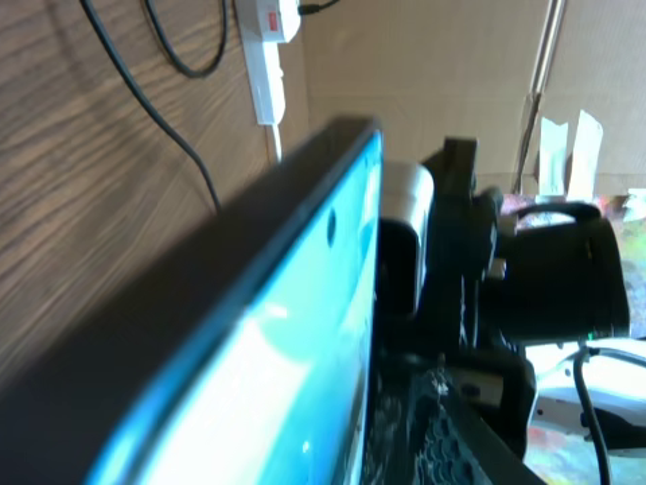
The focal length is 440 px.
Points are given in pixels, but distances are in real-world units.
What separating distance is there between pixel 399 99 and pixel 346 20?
16.9 cm

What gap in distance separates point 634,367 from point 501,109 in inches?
24.36

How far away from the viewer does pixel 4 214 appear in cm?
18.3

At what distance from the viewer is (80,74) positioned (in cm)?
22.5

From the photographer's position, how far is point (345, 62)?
0.805 meters

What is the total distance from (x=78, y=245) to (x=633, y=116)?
0.955m

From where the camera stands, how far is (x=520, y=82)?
2.587 feet

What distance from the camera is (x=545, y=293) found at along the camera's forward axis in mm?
194

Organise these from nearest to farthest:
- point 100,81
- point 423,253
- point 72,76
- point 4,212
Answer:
1. point 423,253
2. point 4,212
3. point 72,76
4. point 100,81

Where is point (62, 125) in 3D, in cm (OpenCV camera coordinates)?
(-12.7, -5.7, 21.4)

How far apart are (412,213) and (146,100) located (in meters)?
0.225

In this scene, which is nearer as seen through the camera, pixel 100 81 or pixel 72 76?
pixel 72 76

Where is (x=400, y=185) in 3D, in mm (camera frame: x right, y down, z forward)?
(20, -15, 115)

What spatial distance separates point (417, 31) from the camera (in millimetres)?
757

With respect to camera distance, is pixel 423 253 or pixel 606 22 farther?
pixel 606 22

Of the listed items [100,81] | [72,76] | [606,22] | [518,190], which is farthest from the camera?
[518,190]

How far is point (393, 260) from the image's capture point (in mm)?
116

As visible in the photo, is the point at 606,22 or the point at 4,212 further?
the point at 606,22

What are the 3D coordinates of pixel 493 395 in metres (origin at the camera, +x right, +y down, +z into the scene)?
(0.058, 0.052, 0.147)

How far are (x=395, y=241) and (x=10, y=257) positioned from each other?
0.169 m

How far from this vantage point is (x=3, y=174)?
7.18 inches

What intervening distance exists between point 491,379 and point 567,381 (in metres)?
0.177

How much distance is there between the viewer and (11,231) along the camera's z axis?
0.187 m
